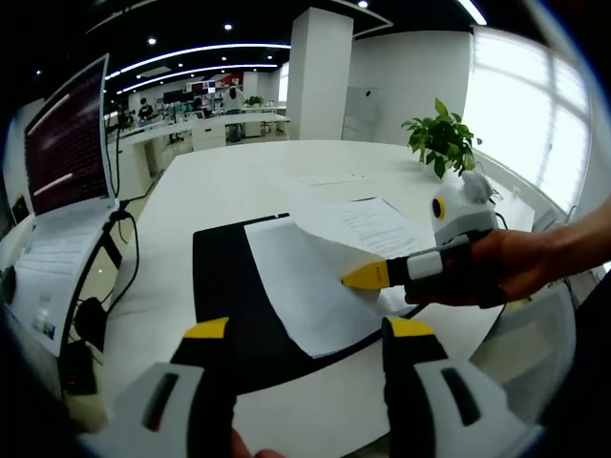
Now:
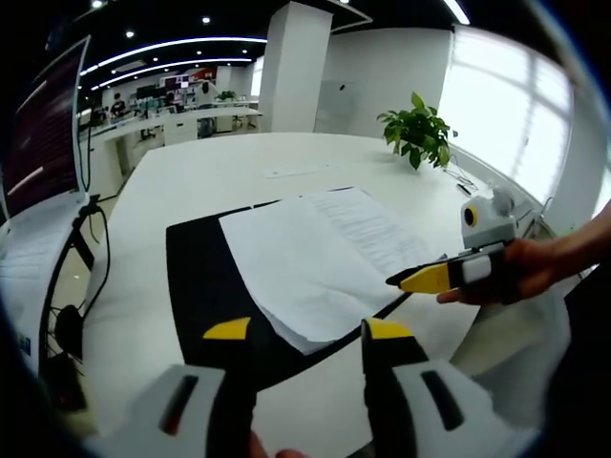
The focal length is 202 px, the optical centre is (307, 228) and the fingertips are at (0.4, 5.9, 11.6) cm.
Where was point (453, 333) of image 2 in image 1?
[471, 335]
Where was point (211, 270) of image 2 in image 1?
[234, 274]
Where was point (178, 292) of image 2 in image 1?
[201, 292]
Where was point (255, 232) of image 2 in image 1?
[278, 241]
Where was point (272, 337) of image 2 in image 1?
[285, 339]
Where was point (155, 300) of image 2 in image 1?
[179, 298]
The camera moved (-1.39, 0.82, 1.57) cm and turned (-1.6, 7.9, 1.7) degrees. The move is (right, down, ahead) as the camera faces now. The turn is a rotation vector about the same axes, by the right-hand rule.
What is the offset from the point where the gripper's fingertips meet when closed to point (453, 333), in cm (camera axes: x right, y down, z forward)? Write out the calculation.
In image 1: (471, 335)
Lens distortion: too large to triangulate
Depth: about 21.8 cm
Right of the camera: about 22.6 cm
Down from the camera: about 16.2 cm
From the fingertips = (right, down, depth) - fingertips = (22.6, 16.2, 21.8) - (0.4, 5.9, 11.6) = (22.2, 10.3, 10.2) cm
Between the fingers? no
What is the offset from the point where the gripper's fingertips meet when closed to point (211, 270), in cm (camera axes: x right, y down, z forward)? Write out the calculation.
In image 1: (234, 274)
Lens distortion: small
With the camera's turn undone = (234, 274) rotated by (1.6, -7.9, -1.7) degrees = (203, 273)
Disparity in x = 203 - 211 = -8 px, too small to triangulate
Depth: about 26.9 cm
Right of the camera: about -14.2 cm
Down from the camera: about 6.1 cm
From the fingertips = (right, down, depth) - fingertips = (-14.2, 6.1, 26.9) - (0.4, 5.9, 11.6) = (-14.6, 0.2, 15.3) cm
Between the fingers? no
